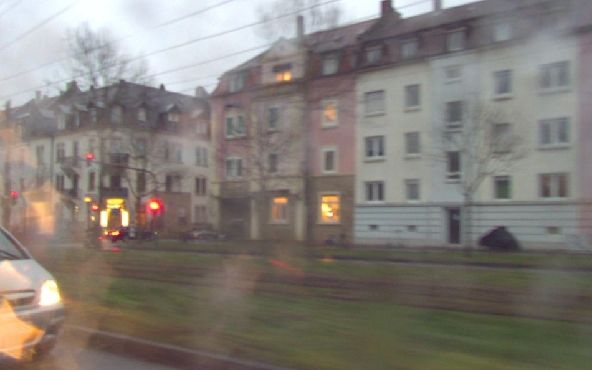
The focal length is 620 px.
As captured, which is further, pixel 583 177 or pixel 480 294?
pixel 583 177

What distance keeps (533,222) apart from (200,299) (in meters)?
30.9

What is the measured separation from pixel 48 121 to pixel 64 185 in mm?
8971

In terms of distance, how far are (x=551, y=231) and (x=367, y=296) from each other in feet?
93.8

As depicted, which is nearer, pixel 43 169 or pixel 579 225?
pixel 579 225

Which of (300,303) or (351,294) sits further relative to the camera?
(351,294)

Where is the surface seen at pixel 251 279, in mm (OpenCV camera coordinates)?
(-1032, 2123, 14216)

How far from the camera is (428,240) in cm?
4052

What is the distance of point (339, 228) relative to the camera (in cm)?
4523

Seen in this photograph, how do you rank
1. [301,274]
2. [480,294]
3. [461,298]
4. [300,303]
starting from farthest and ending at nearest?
[301,274], [480,294], [461,298], [300,303]

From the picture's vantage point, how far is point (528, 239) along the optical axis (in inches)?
1447

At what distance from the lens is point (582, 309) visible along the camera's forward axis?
9157mm

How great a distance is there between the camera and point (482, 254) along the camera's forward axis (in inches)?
1315

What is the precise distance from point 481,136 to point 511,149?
2.04m

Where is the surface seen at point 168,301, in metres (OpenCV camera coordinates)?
(-2.00, 1.77, 9.60)

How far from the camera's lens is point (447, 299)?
33.9 feet

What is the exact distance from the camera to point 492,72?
3875cm

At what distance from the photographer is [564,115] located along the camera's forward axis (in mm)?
36041

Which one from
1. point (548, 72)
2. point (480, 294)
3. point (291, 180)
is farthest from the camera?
point (291, 180)

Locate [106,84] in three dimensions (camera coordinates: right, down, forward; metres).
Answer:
(-8.94, -4.59, 29.10)

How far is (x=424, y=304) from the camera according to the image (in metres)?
9.76

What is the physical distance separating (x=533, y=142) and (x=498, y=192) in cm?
354

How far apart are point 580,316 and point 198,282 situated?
7743 millimetres
